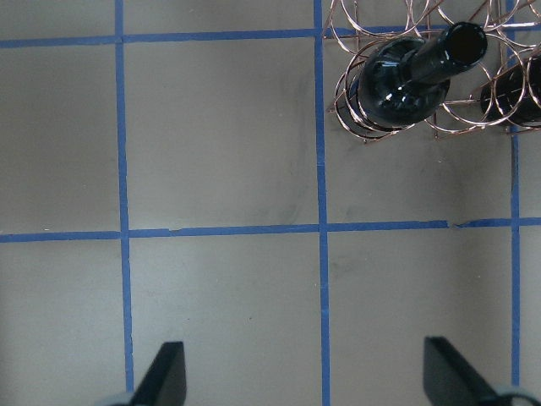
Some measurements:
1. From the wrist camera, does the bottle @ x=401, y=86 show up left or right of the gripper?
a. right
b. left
a.
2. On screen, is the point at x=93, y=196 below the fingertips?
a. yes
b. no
b.
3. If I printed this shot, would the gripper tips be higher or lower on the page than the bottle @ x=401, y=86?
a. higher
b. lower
b.
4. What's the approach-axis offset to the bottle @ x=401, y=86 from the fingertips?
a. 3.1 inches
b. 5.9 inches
b.
